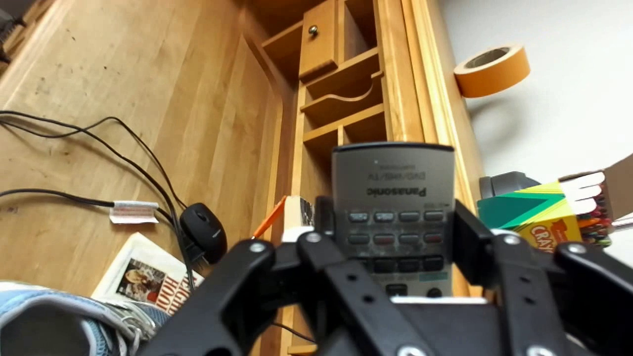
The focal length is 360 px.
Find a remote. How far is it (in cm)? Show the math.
Position in the image: (394, 197)
Endpoints: (334, 217), (451, 220)
Apparent span = sqrt((451 - 334)**2 + (220 - 217)**2) = 117 px
True span ~ 4.7 cm
Distance from the camera = focal length * true span / apparent span = 360 * 4.7 / 117 = 14.5 cm
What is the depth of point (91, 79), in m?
0.513
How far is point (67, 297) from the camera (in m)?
0.333
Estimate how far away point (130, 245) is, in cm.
47.9
